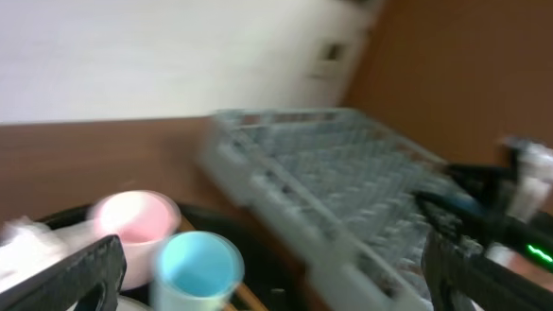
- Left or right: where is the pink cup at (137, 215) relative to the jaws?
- left
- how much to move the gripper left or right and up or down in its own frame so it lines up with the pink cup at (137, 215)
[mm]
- 154 mm to the left, 151 mm down
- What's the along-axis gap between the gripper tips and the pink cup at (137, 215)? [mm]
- 199 mm
